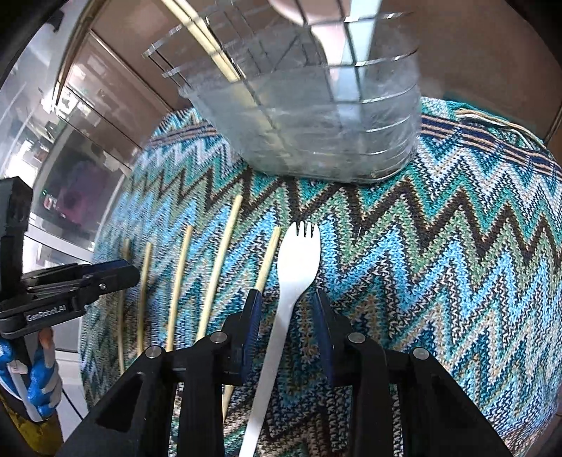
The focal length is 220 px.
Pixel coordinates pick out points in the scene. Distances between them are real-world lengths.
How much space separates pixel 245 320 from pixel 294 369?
59mm

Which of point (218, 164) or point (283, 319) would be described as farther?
point (218, 164)

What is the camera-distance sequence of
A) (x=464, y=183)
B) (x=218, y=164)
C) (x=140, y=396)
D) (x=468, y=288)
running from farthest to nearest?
(x=218, y=164) → (x=464, y=183) → (x=468, y=288) → (x=140, y=396)

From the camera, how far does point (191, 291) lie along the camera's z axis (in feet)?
0.535

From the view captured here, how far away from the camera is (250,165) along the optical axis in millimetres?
178

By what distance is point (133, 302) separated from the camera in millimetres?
188

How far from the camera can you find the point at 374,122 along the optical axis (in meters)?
0.089

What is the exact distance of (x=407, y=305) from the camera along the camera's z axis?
105 mm

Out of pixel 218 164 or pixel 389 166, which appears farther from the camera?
pixel 218 164

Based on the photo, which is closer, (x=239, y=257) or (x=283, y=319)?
(x=283, y=319)

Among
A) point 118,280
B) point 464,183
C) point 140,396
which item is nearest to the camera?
point 140,396

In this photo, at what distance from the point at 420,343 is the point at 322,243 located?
90mm

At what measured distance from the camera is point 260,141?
134 mm

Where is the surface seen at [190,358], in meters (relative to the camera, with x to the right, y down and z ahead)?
(-0.031, 0.043, 0.059)

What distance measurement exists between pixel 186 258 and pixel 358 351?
158 mm

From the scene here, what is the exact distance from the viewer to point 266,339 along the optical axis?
12.8 centimetres

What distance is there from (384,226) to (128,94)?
1.512 ft

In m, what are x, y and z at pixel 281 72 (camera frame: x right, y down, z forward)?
(0.000, -0.068, 0.076)

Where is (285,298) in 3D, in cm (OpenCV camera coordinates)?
(0.3, 4.3, 13.1)

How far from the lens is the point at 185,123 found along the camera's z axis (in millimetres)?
275

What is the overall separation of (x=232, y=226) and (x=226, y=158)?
0.080m

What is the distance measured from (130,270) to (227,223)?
0.315 ft

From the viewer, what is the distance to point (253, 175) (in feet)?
0.603
